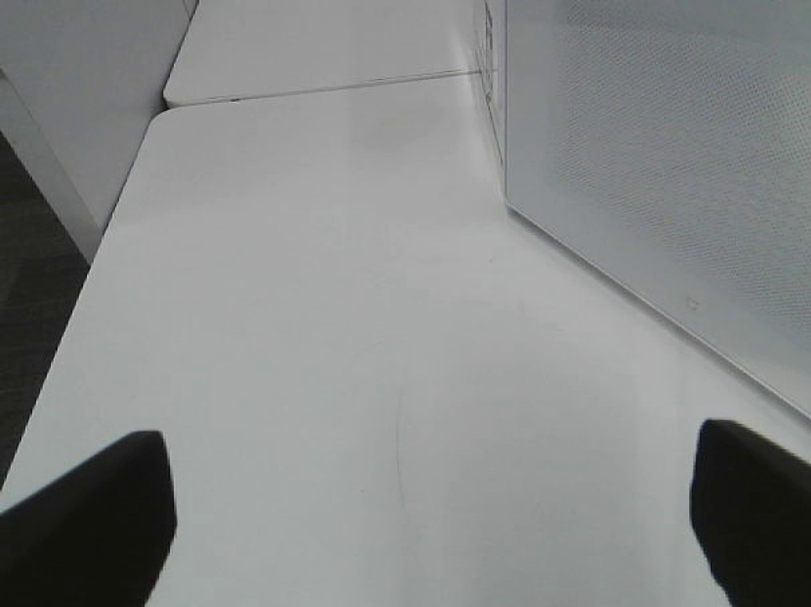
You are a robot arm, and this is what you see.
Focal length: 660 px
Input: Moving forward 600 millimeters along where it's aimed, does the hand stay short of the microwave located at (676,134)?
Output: No.
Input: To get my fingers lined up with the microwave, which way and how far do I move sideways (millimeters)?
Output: Just about 142 millimeters to the right.
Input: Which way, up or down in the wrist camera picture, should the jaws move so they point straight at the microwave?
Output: Shift up.
